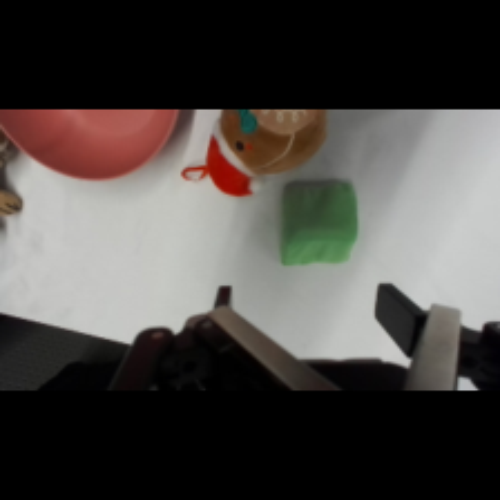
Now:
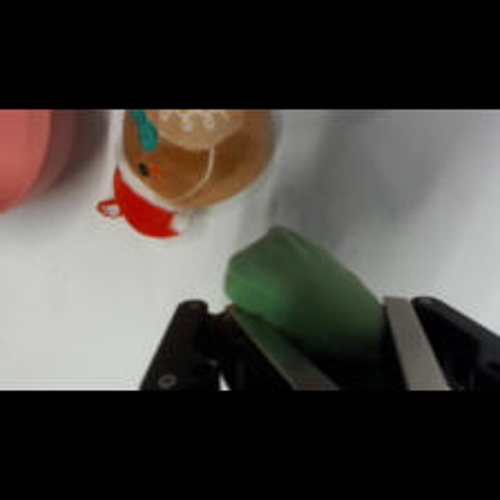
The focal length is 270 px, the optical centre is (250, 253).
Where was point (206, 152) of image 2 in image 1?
[288, 136]
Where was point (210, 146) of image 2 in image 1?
[292, 132]
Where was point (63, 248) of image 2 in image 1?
[148, 203]
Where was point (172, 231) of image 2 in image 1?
[249, 190]
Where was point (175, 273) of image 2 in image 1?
[233, 226]
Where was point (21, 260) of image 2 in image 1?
[113, 211]
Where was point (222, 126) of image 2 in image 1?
[302, 120]
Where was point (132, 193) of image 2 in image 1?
[226, 161]
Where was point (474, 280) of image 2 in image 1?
[453, 239]
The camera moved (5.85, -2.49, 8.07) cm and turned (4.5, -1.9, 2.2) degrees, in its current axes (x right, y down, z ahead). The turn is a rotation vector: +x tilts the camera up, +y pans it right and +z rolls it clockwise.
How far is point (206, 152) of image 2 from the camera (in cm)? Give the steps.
In image 1: (288, 136)
Lens distortion: small
Corrected for the turn = (288, 136) rotated by (-4.5, 1.9, -2.2) degrees = (292, 158)
Shift in x = 292 − 206 = 86 px
Pixels from centre = 292 − 250 = 42 px
Depth = (focal length × move right − pixels from centre × move ahead) / shift = (270 × 5.85 − 42 × 8.07) / 86 = (1579.5 − 338.94) / 86 = 1240.56 / 86 = 14.4 cm
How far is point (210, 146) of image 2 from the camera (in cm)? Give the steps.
In image 1: (292, 132)
Lens distortion: small
Corrected for the turn = (292, 132) rotated by (-4.5, 1.9, -2.2) degrees = (296, 154)
Shift in x = 296 − 210 = 86 px
Pixels from centre = 296 − 250 = 46 px
Depth = (focal length × move right − pixels from centre × move ahead) / shift = (270 × 5.85 − 46 × 8.07) / 86 = (1579.5 − 371.22) / 86 = 1208.28 / 86 = 14.0 cm
